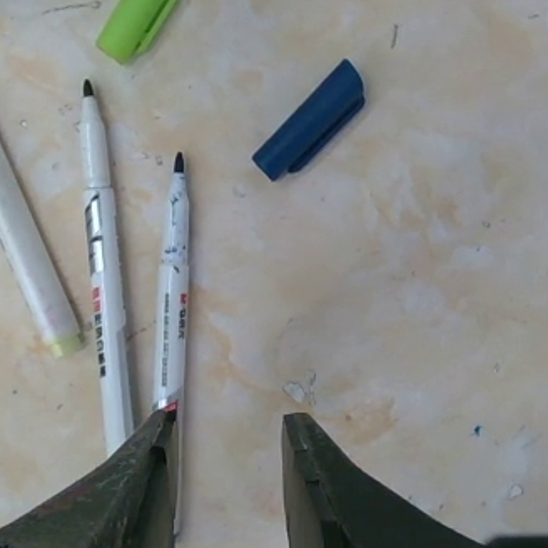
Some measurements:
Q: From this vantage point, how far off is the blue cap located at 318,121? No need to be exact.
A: It's 8 in away.
